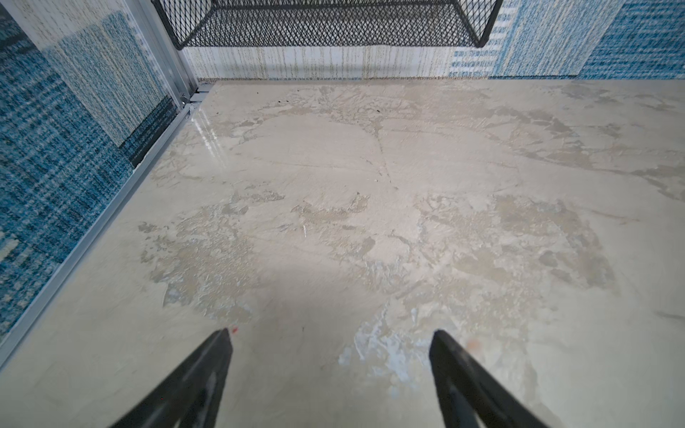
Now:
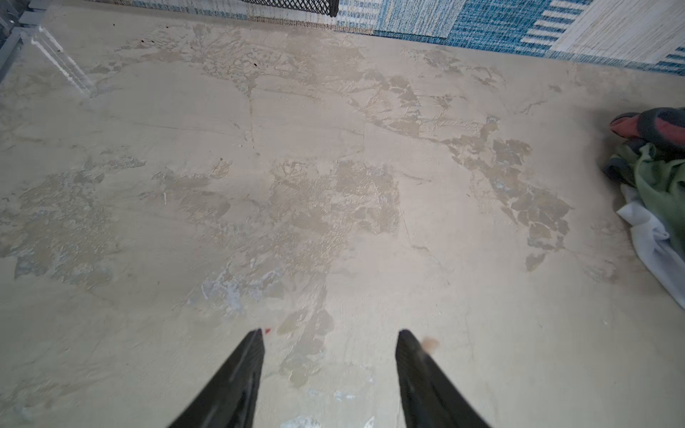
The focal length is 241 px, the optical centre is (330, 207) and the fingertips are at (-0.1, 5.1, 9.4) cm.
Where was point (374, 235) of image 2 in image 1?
[582, 290]
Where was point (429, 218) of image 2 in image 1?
[663, 270]
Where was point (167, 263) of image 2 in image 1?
[311, 304]
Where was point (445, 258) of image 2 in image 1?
out of view
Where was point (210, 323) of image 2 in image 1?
[372, 396]
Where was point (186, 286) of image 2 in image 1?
[335, 337]
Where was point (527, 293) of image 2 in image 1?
out of view
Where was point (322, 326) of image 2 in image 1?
out of view
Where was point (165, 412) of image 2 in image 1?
out of view
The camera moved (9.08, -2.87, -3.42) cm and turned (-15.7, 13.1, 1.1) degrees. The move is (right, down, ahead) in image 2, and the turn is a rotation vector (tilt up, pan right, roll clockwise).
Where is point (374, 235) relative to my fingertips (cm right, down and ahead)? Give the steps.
In image 1: (582, 290)
Lens distortion: small
Corrected for the turn = (582, 290) rotated by (15.7, -13.1, -1.1) degrees = (481, 210)
Disparity in x = 481 − 374 = 107 px
Pixels from centre = 481 − 330 = 151 px
Depth = (focal length × move right − pixels from centre × move ahead) ÷ disparity = (241 × 9.08 − 151 × (-3.42)) ÷ 107 = (2188.28 − (-516.42)) ÷ 107 = 2704.7 ÷ 107 = 25.3 cm
Right of the camera ≈ 4.7 cm
Down from the camera ≈ 2.8 cm
Offset = (right, down, depth) − fingertips = (4.7, 2.8, 25.3) − (-0.1, 5.1, 9.4) = (4.8, -2.3, 15.9) cm
Would the fingertips close on that exact spot? no
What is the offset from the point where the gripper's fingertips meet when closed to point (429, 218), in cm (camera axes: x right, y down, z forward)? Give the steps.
In image 1: (663, 270)
Lens distortion: small
Corrected for the turn = (663, 270) rotated by (15.7, -13.1, -1.1) degrees = (535, 192)
Disparity in x = 535 − 429 = 106 px
Pixels from centre = 535 − 330 = 205 px
Depth = (focal length × move right − pixels from centre × move ahead) ÷ disparity = (241 × 9.08 − 205 × (-3.42)) ÷ 106 = (2188.28 − (-701.1)) ÷ 106 = 2889.38 ÷ 106 = 27.3 cm
Right of the camera = (x − centre x) × depth ÷ focal length = (429 − 330) × 27.3 ÷ 241 = 11.2 cm
Down from the camera = (y − centre y) × depth ÷ focal length = (218 − 207) × 27.3 ÷ 241 = 1.2 cm
Offset = (right, down, depth) − fingertips = (11.2, 1.2, 27.3) − (-0.1, 5.1, 9.4) = (11.3, -3.9, 17.9) cm
Would the fingertips close on that exact spot? no
